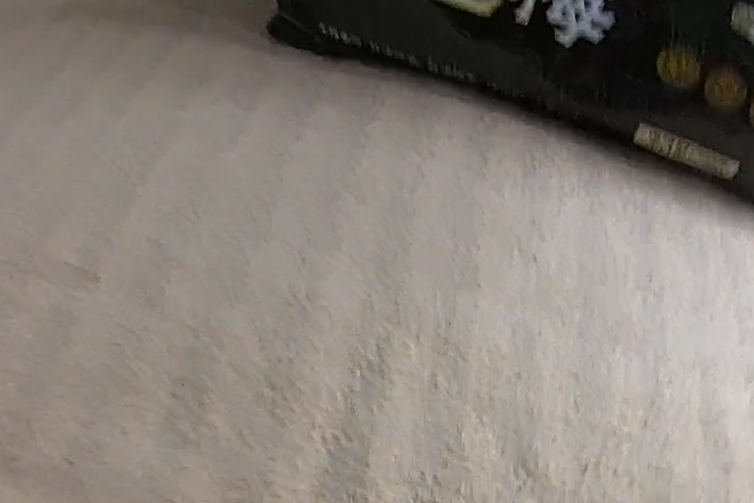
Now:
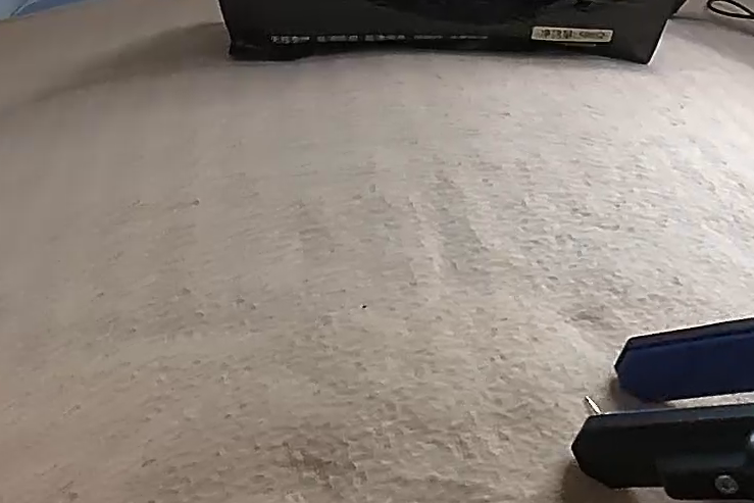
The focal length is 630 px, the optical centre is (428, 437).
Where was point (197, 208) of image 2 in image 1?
[90, 285]
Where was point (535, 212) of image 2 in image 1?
[465, 451]
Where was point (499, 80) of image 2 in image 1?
[558, 189]
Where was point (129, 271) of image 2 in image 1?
out of view
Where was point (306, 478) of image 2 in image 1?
out of view
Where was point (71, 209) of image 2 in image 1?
out of view
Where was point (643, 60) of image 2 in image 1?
out of view
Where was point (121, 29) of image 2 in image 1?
out of view
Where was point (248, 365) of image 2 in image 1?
out of view
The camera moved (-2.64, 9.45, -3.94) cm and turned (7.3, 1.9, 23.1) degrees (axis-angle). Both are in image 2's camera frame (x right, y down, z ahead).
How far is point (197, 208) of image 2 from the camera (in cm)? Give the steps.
Same point in image 1: (90, 285)
Lens distortion: too large to triangulate
Estimated depth ~ 19.1 cm
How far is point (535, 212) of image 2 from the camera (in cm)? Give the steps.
Same point in image 1: (465, 451)
Lens distortion: too large to triangulate
Estimated depth ~ 19.7 cm
